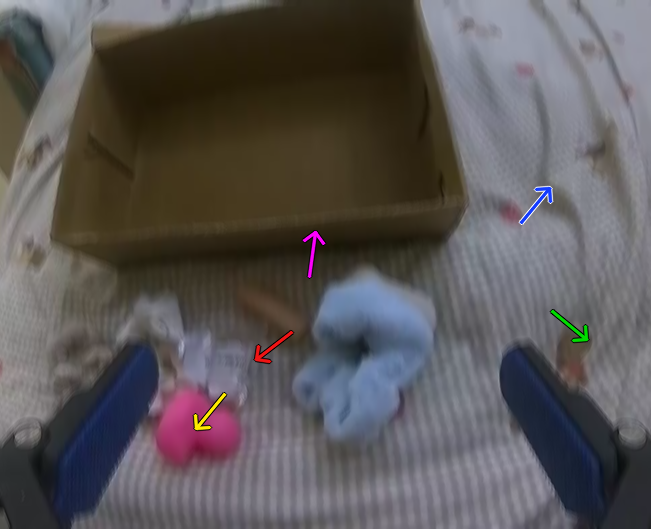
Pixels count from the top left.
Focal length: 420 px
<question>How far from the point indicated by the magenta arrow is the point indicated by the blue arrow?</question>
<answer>Looks like 20.2 centimeters.</answer>
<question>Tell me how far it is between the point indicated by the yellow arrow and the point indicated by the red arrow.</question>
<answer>Estimated: 6.3 centimeters.</answer>
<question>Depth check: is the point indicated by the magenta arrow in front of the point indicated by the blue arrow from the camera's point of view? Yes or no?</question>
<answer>yes</answer>
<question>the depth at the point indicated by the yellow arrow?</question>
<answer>22.1 centimeters from the camera.</answer>
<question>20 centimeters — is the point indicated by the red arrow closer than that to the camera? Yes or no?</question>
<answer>no</answer>
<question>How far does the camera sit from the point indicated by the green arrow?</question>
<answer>Depth: 22.9 centimeters.</answer>
